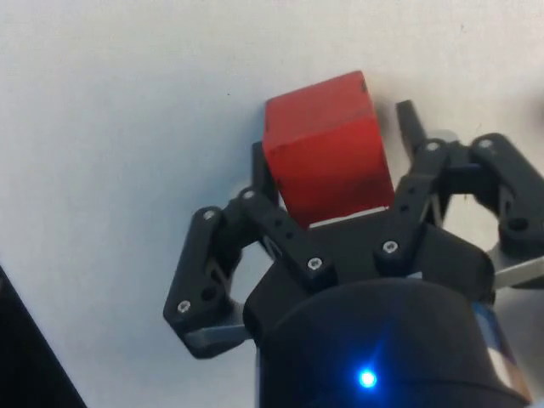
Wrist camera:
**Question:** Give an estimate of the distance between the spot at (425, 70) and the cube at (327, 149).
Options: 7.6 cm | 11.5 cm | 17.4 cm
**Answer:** 7.6 cm

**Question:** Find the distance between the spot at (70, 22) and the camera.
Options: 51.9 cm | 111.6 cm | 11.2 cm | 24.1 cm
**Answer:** 24.1 cm

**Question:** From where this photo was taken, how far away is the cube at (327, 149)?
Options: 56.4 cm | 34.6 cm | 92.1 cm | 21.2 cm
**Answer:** 21.2 cm

